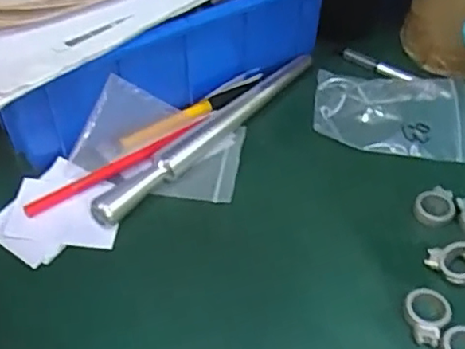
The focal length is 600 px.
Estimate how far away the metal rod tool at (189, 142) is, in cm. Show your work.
Edge pixels: (94, 219), (311, 57)
Actual size across the line of sight ≈ 20.7 cm
Apparent size = √((311 − 94)² + (219 − 57)²) = 271 px
Distance = focal length × actual size ÷ apparent size = 600 × 20.7 ÷ 271 = 45.8 cm
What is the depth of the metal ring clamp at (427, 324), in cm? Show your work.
Edge pixels: (427, 288), (427, 345)
Actual size across the line of sight ≈ 3.4 cm
Apparent size = 345 − 288 = 57 px
Distance = focal length × actual size ÷ apparent size = 600 × 3.4 ÷ 57 = 35.8 cm
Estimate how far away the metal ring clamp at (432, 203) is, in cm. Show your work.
Edge pixels: (413, 207), (456, 207)
Actual size across the line of sight ≈ 2.9 cm
Apparent size = 456 − 413 = 43 px
Distance = focal length × actual size ÷ apparent size = 600 × 2.9 ÷ 43 = 40.5 cm
